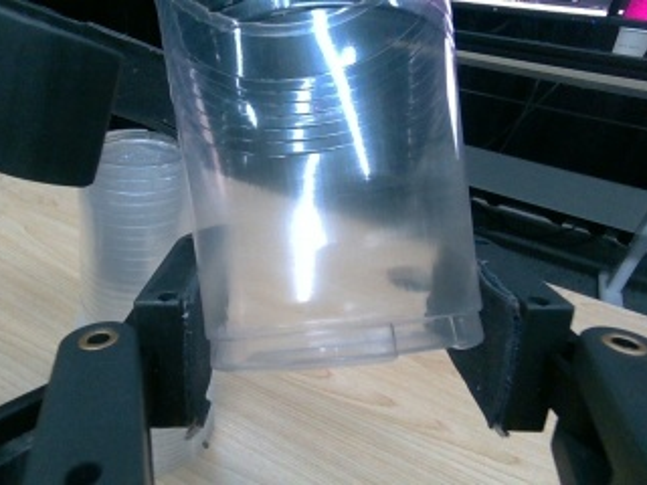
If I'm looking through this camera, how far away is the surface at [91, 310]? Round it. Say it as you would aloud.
eighteen centimetres
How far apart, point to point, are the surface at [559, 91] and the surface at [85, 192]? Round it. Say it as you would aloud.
one hundred eighty-nine centimetres
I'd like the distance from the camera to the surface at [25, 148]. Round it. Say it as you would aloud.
six centimetres
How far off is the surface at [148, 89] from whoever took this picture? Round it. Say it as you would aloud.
thirteen centimetres
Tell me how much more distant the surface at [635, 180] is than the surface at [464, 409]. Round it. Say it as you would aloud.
one hundred forty-four centimetres
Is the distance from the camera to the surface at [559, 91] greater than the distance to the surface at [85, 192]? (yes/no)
yes
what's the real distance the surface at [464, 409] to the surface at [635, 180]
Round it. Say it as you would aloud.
one hundred eighty-three centimetres
